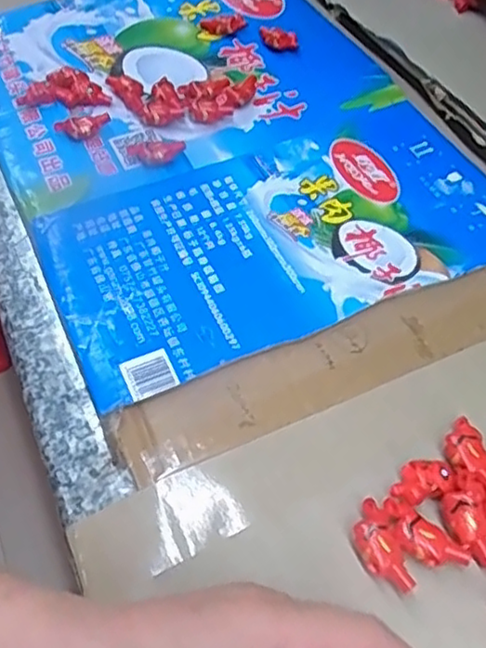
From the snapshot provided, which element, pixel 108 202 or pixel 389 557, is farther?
pixel 108 202

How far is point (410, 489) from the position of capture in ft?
1.027

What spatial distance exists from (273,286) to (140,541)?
0.159 meters

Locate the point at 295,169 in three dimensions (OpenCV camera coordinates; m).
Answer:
(0.036, -0.105, 0.434)

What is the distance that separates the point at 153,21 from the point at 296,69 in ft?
0.438

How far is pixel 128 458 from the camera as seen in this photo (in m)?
0.323

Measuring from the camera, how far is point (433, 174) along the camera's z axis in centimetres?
44.0

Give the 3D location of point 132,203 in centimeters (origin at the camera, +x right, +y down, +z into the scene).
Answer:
(-7.2, -7.8, 40.7)

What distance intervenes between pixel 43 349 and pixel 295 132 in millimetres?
235

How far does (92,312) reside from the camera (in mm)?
359

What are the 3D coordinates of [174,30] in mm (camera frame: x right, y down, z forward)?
(-57, -246, 513)

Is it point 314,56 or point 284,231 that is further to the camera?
point 314,56

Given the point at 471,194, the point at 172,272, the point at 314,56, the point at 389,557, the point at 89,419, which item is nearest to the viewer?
the point at 389,557

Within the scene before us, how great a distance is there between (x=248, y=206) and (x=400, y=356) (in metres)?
0.133

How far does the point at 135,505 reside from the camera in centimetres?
31.1

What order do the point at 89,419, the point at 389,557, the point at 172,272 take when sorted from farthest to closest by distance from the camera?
the point at 172,272, the point at 89,419, the point at 389,557

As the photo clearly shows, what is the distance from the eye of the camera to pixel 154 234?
39.3cm

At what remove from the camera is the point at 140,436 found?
1.072 ft

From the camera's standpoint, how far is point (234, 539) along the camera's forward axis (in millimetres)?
304

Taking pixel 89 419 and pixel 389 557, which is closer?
pixel 389 557

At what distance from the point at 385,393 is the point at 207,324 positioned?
3.94 inches

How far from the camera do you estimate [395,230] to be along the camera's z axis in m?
0.410

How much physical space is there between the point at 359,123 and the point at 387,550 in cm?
29.2
